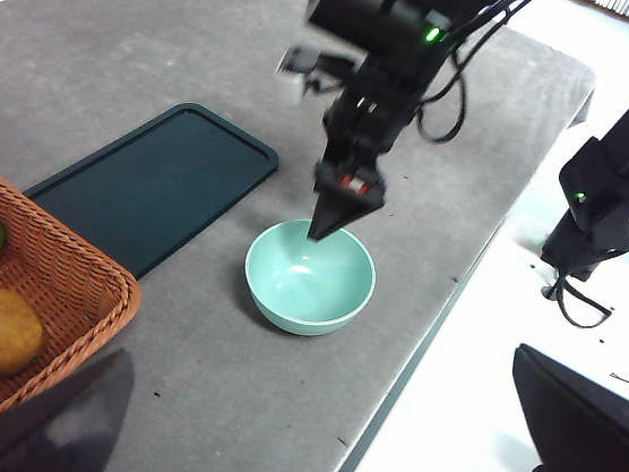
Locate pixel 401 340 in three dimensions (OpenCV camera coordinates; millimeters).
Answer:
(84, 101, 496)

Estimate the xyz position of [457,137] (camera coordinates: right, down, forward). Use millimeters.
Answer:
(202, -139, 721)

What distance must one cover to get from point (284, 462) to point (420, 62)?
1.052 ft

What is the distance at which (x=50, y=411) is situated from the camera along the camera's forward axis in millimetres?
93

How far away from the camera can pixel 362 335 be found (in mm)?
494

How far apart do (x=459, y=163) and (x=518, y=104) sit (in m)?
0.200

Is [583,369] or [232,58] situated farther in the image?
[232,58]

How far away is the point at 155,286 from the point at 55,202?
151 millimetres

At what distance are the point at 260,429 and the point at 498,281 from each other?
11.80 inches

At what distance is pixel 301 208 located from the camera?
591 mm

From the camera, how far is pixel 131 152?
60.7 centimetres

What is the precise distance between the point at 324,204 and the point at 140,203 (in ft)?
0.736

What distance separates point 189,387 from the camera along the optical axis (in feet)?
1.439

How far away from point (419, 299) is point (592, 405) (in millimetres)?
446

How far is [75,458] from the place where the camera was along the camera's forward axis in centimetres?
10.0

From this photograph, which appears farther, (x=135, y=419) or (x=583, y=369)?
(x=583, y=369)

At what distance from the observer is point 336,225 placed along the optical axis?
17.97 inches

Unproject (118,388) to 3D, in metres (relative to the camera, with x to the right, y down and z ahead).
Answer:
(-0.044, 0.034, 0.115)

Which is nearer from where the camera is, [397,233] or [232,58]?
[397,233]

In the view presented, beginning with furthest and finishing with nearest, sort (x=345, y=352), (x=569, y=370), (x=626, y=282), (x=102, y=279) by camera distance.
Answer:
(x=626, y=282) > (x=345, y=352) > (x=102, y=279) > (x=569, y=370)

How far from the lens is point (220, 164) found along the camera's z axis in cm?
61.5

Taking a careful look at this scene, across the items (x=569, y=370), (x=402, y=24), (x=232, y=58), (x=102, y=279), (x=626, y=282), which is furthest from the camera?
(x=232, y=58)

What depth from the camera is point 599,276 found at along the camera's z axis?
579 millimetres
